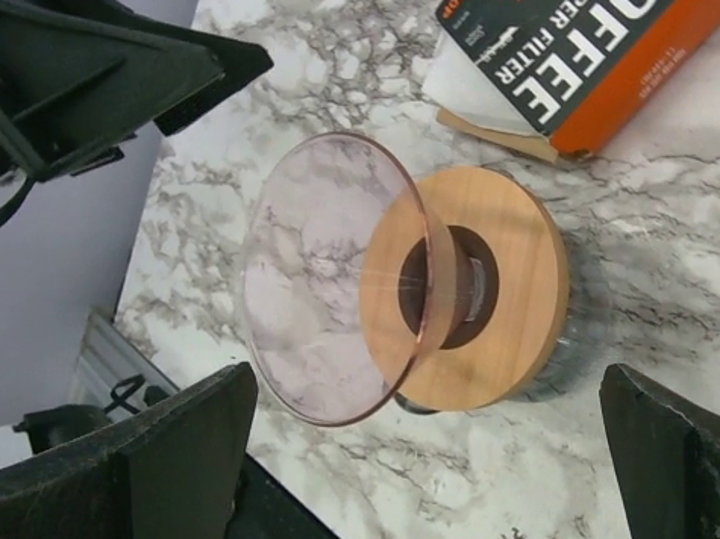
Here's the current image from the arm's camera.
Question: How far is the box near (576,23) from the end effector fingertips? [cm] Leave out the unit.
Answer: 25.4

